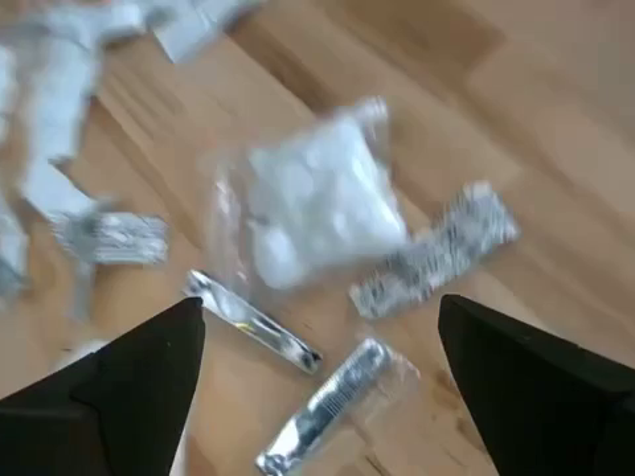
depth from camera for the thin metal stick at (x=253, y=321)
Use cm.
20.9 cm

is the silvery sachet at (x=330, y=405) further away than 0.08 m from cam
Yep

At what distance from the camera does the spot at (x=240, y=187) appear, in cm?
23.6 cm

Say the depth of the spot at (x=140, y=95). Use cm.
27.1 cm

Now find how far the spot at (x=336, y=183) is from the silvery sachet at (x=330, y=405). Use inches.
4.0 in

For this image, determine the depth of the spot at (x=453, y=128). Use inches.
8.3 in

